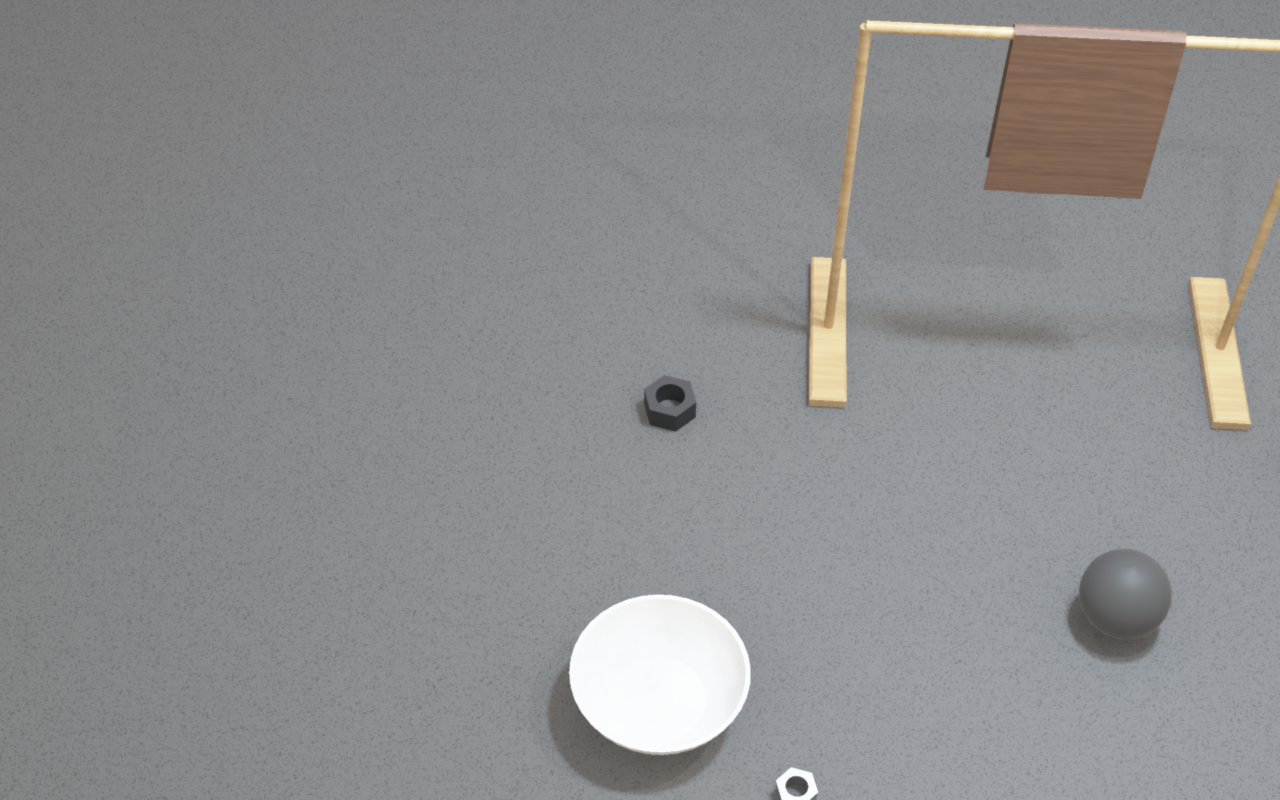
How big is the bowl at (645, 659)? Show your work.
Physical size ≈ 12.2 cm
Opposite edges: (600, 614), (719, 733)
Apparent size = √((719 − 600)² + (733 − 614)²) = 168 px
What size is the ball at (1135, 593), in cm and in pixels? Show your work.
Physical size ≈ 6.5 cm
Opposite edges: (1079, 593), (1171, 593)
Apparent size = 1171 − 1079 = 92 px
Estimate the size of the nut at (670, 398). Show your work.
Physical size ≈ 4.6 cm
Opposite edges: (670, 376), (670, 430)
Apparent size = 430 − 376 = 54 px
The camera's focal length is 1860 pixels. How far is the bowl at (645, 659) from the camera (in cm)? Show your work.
Depth = focal length × physical size ÷ apparent size = 1860 × 12.2 ÷ 168 = 135.1 cm
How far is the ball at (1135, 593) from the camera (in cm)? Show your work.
Depth = focal length × physical size ÷ apparent size = 1860 × 6.5 ÷ 92 = 131.4 cm
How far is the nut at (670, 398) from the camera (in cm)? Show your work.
Depth = focal length × physical size ÷ apparent size = 1860 × 4.6 ÷ 54 = 158.4 cm
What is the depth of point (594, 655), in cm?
135.1
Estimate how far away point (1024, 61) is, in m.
1.325
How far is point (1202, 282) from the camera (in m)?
1.601
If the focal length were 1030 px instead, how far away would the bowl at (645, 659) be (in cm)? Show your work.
Depth = focal length × physical size ÷ apparent size = 1030 × 12.2 ÷ 168 = 74.8 cm
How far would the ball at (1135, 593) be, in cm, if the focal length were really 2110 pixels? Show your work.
Depth = focal length × physical size ÷ apparent size = 2110 × 6.5 ÷ 92 = 149.1 cm
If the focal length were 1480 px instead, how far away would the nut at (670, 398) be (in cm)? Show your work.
Depth = focal length × physical size ÷ apparent size = 1480 × 4.6 ÷ 54 = 126.1 cm
